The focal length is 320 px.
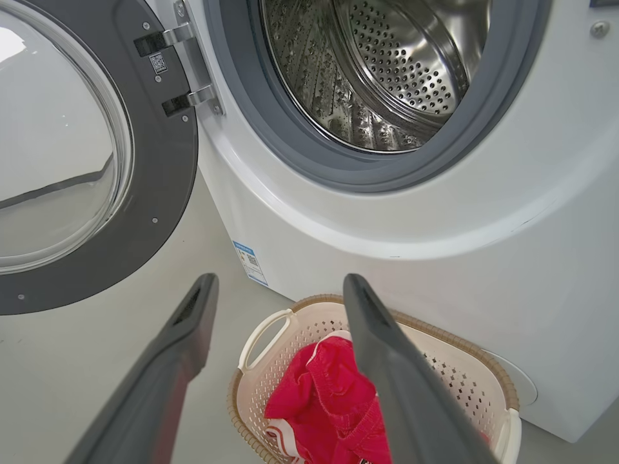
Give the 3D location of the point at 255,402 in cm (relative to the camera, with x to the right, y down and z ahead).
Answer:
(-7.4, 23.5, 42.7)

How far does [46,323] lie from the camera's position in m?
0.724

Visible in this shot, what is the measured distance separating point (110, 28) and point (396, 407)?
46.8 cm

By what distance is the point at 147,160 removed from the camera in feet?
1.375

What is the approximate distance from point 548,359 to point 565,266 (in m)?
0.125

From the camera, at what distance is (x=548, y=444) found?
0.412m

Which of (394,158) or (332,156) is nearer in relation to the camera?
(394,158)

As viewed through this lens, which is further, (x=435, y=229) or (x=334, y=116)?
(x=334, y=116)

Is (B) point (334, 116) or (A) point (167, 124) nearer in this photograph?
(A) point (167, 124)

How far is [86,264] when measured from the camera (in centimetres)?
42.2

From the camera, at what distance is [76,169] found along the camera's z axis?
373 millimetres

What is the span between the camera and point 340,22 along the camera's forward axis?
58.9 centimetres

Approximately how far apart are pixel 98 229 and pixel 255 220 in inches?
9.71

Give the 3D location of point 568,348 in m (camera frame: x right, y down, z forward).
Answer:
(0.243, 0.110, 0.319)

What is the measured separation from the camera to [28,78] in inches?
12.10

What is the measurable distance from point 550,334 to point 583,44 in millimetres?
249

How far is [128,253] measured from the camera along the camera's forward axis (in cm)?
45.6

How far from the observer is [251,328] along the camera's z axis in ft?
2.112

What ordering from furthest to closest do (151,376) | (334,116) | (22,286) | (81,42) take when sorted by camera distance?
(334,116) > (22,286) > (81,42) > (151,376)

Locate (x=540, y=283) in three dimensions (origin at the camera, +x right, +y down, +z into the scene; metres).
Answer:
(0.201, 0.045, 0.297)

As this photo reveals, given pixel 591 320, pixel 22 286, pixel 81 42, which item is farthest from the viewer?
pixel 22 286

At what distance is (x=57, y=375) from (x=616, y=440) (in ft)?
3.072

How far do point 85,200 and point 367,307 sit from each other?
1.472 ft
